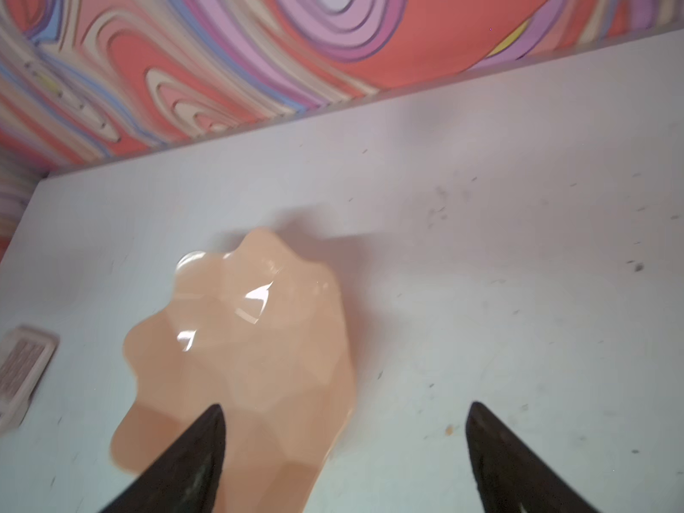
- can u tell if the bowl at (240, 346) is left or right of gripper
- Left.
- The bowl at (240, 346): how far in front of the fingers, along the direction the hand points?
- 19 centimetres.
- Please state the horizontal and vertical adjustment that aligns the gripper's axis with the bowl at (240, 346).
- Left: 12 centimetres; down: 15 centimetres.
